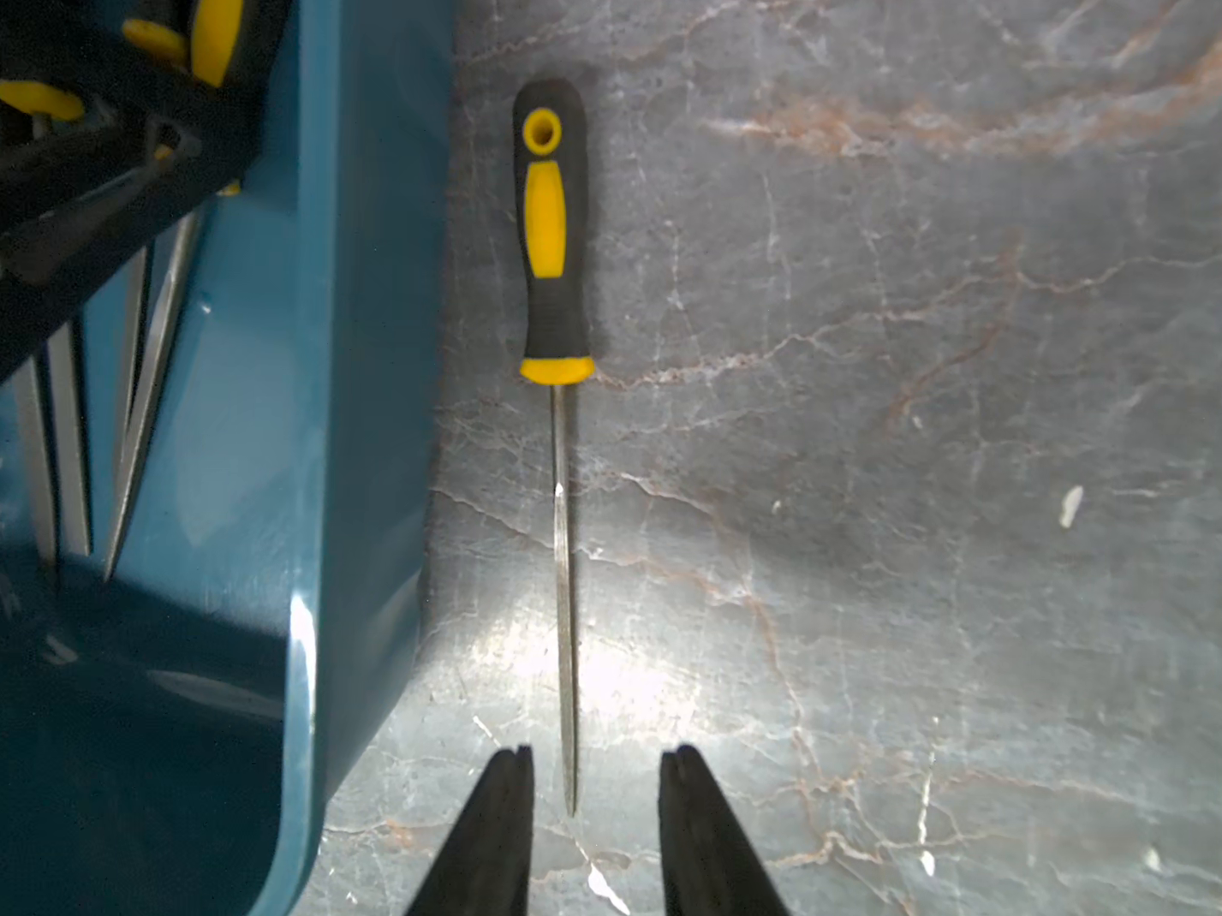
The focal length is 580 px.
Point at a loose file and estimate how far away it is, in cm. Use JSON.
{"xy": [552, 229], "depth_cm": 12.7}
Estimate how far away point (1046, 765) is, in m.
0.14
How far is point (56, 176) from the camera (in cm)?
12.0
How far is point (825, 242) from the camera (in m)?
0.13
